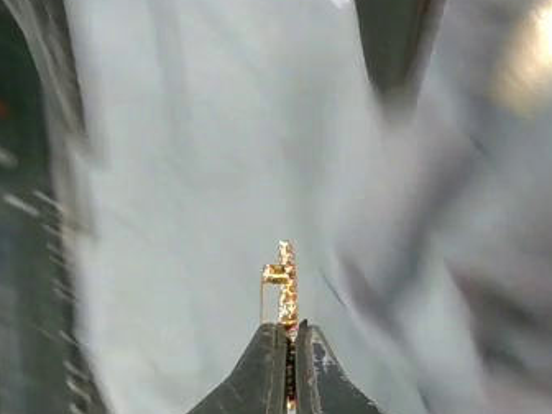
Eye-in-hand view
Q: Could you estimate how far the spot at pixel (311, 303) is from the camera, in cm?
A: That's 36.9cm.
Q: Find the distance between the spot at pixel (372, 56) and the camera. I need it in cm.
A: About 17.2cm.
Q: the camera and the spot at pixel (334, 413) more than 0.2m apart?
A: no
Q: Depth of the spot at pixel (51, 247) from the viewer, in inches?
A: 19.2in.
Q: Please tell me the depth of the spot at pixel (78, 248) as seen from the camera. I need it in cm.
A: Estimated at 47.6cm.
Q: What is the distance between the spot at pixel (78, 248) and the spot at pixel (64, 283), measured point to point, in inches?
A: Around 1.1in.
